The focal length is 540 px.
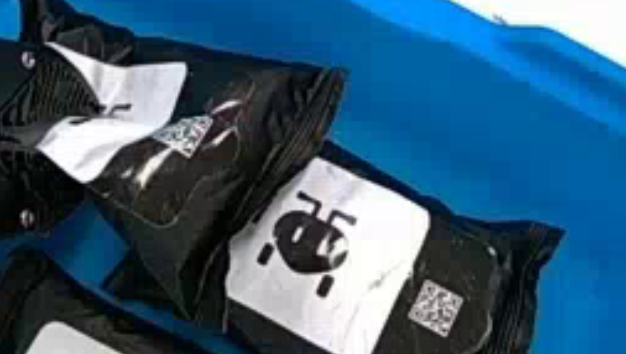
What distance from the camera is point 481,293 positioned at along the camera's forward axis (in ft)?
0.639

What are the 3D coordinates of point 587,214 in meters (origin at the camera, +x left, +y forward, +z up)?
(-0.102, 0.212, -0.013)

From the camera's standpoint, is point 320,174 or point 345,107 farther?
point 345,107

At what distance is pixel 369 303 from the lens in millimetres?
185

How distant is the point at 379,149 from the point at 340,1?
2.87 inches

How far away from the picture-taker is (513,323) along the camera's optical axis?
8.05 inches

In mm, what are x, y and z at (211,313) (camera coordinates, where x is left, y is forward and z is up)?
(33, 170, -43)

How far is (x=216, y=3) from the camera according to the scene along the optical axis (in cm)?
18.8

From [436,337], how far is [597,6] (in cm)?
17.6

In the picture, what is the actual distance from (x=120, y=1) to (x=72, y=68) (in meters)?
0.074

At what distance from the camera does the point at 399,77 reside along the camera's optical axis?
0.607 ft

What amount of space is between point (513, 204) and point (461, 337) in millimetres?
61

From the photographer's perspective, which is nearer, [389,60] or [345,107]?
[389,60]

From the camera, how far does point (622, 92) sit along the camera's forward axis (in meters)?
0.163

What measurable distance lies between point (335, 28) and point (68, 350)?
0.135 m

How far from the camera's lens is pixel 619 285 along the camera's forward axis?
224 mm

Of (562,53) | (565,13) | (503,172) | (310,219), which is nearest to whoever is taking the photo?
(562,53)

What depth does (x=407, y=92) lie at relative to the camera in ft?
0.625

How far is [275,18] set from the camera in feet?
0.601

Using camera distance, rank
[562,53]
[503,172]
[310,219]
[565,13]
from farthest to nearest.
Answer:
[565,13]
[503,172]
[310,219]
[562,53]

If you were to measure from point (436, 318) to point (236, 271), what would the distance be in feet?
0.229

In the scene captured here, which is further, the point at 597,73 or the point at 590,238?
the point at 590,238

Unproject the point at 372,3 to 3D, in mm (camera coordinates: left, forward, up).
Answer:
(-18, 161, 53)
